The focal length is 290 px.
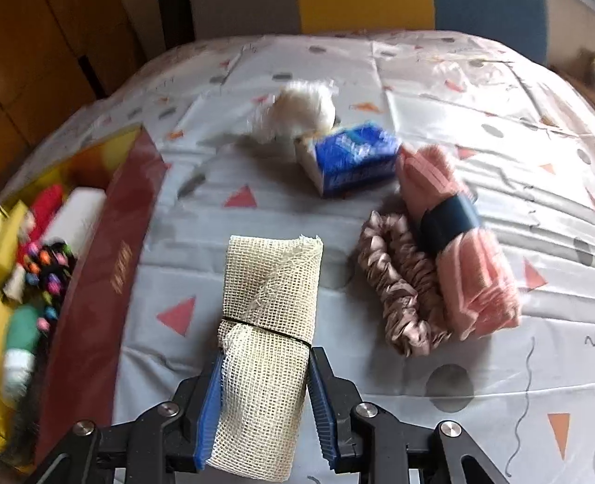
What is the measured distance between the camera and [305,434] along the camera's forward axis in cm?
11.3

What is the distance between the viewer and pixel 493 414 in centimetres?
10.7

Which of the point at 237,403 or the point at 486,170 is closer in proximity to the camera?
the point at 237,403

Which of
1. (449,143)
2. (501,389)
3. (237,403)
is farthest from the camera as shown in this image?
(449,143)

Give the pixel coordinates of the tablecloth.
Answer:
(501, 397)

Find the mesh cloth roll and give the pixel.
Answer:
[268, 341]

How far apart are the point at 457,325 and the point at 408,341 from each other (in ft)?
0.089

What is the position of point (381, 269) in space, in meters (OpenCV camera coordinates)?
(0.045, 0.014, 0.148)

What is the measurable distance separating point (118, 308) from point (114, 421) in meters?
0.070

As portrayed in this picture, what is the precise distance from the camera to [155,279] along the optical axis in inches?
6.77

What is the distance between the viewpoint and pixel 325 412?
2.92 inches

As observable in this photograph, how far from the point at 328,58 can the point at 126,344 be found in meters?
0.488

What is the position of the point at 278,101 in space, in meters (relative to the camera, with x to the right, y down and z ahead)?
(-0.013, -0.119, 0.221)

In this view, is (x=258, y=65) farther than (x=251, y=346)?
Yes

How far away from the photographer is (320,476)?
0.326 ft

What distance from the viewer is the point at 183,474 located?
0.324ft

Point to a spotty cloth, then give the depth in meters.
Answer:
(478, 141), 0.247 meters

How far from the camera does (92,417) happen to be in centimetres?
9.9

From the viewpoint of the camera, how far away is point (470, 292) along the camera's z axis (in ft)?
0.377

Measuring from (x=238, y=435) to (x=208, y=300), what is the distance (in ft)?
0.285
